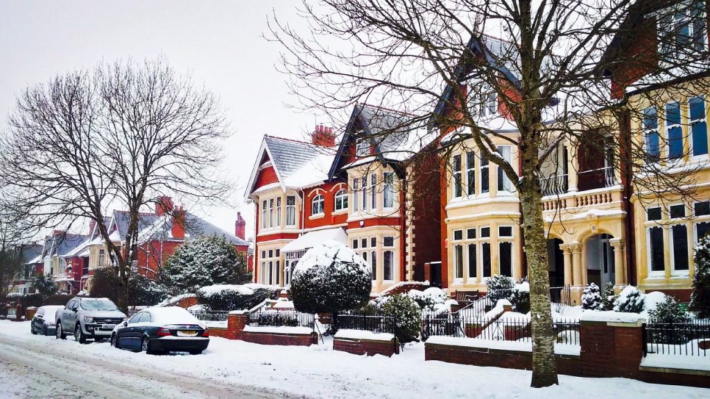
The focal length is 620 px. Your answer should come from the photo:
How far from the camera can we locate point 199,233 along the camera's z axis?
33.4m

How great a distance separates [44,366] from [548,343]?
37.8ft

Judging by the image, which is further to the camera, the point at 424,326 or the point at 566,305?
the point at 566,305

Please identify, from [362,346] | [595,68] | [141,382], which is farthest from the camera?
[362,346]

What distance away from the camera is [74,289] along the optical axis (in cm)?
7138

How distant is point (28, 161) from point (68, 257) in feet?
169

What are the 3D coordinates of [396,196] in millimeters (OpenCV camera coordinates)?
(2063, -153, 30500)

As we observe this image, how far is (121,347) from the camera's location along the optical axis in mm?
19734

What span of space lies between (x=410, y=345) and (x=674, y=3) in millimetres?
11443

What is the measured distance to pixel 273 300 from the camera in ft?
102

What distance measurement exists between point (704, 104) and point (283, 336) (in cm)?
1481

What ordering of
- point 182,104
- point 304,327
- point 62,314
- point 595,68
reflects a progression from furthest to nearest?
point 182,104 > point 62,314 > point 304,327 > point 595,68

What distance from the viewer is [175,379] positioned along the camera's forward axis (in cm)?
1275

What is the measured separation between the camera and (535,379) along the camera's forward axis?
35.9ft

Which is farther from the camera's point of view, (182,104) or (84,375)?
(182,104)

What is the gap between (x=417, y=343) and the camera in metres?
18.3

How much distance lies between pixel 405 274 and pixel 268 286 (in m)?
7.90

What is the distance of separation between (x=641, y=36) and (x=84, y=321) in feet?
64.9

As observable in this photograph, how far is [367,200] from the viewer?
31609 mm

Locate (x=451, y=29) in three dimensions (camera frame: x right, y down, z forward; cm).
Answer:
(178, -314, 1143)

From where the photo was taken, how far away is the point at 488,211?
82.0 ft

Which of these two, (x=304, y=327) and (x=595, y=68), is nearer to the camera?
(x=595, y=68)

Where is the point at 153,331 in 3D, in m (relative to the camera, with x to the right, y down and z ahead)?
(-5.84, 3.83, 17.97)
